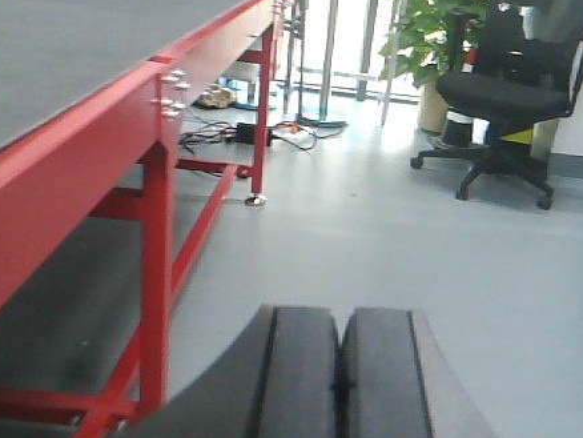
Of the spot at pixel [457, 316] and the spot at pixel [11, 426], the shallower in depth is the spot at pixel [11, 426].
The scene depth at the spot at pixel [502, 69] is 9.5 feet.
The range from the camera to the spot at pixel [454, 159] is 10.2 feet.
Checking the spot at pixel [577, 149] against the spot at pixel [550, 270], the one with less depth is the spot at pixel [550, 270].
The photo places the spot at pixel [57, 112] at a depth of 2.1 feet.
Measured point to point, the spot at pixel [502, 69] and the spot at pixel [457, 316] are 4.8 feet apart.
